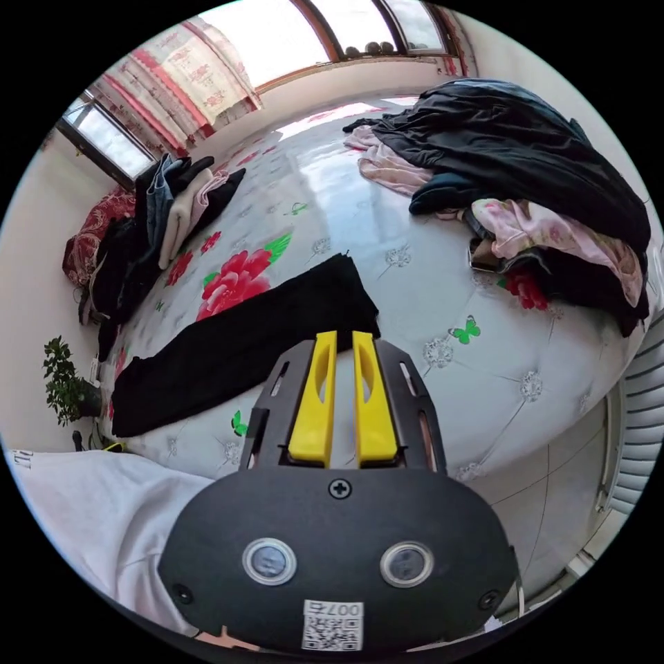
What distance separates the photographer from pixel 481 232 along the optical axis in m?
0.198

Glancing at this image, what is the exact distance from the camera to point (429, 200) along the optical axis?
230mm

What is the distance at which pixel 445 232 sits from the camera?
0.236m

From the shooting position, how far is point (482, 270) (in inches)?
8.00

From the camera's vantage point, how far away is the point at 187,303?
39.7 cm

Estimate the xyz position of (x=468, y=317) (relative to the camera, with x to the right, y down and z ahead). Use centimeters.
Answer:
(15.9, -2.6, 19.5)

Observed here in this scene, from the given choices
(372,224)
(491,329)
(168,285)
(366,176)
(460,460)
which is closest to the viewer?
(460,460)

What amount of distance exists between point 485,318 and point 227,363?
14.60 inches

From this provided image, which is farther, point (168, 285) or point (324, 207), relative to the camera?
point (168, 285)

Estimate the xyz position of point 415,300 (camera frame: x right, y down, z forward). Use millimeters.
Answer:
(100, -47, 221)

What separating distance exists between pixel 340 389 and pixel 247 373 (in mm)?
143

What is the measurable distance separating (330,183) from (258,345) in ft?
1.276

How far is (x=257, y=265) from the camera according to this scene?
33.4cm

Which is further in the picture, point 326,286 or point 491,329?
point 326,286

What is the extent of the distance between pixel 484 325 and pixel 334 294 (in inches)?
7.67

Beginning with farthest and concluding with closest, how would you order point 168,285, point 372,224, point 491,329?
point 168,285, point 372,224, point 491,329

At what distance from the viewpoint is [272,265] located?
1.047ft

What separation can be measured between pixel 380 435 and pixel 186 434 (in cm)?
38.4

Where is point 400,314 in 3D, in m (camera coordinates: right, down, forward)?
(0.080, -0.030, 0.223)

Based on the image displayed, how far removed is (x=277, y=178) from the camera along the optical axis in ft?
1.539

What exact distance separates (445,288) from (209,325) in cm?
39.7

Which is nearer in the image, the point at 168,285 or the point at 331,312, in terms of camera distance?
the point at 331,312

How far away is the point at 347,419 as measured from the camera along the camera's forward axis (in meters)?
0.204
